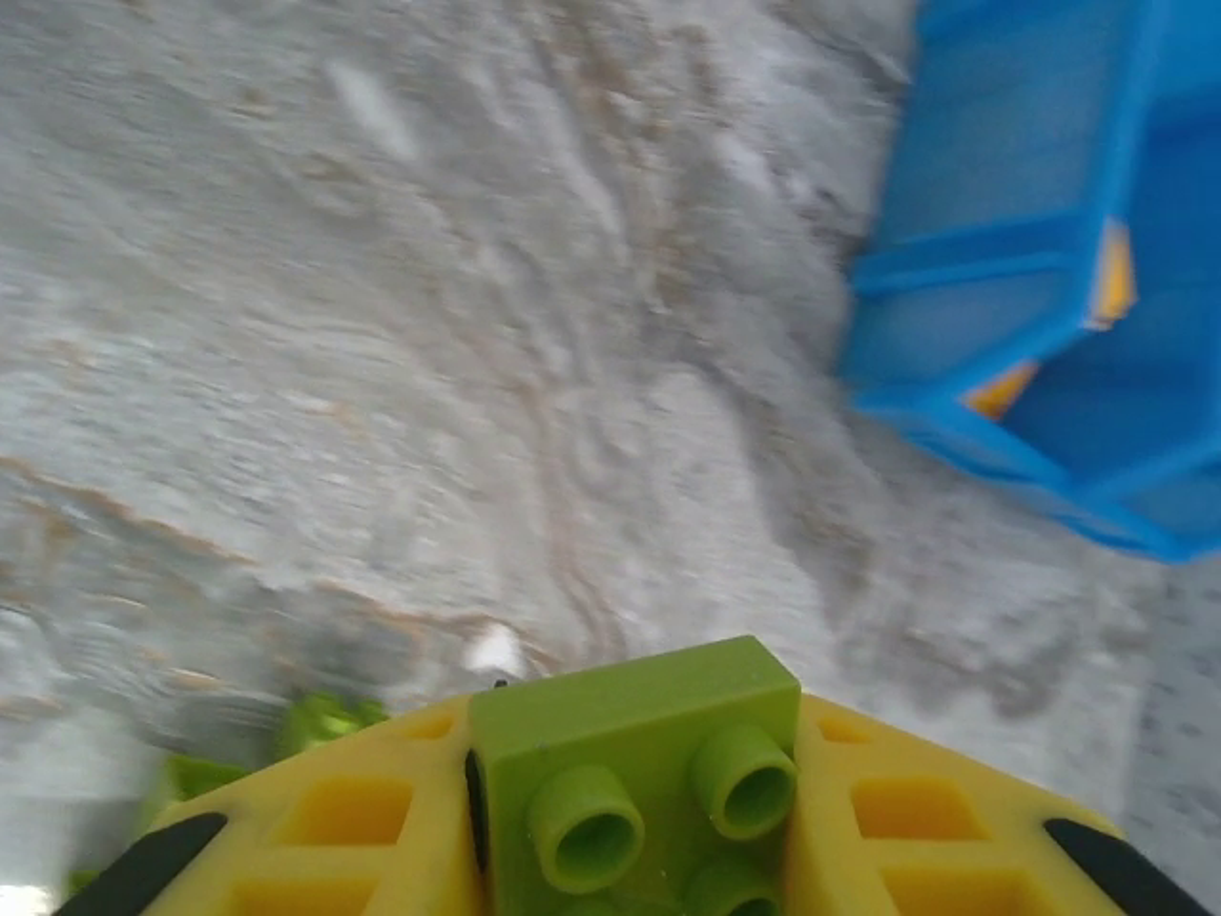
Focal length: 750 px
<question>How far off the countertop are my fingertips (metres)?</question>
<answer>0.161 m</answer>
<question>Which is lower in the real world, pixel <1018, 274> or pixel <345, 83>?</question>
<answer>pixel <345, 83></answer>
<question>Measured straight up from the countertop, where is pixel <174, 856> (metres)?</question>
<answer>0.170 m</answer>
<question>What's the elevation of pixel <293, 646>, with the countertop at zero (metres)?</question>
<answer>0.000 m</answer>
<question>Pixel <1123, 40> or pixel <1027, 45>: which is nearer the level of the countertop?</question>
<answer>pixel <1027, 45></answer>
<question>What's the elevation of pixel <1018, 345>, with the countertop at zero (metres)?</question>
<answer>0.091 m</answer>
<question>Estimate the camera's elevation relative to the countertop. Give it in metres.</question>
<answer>0.234 m</answer>
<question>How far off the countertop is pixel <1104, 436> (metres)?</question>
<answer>0.065 m</answer>
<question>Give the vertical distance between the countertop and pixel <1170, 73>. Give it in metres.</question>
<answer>0.072 m</answer>
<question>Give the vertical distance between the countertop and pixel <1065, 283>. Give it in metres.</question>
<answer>0.103 m</answer>
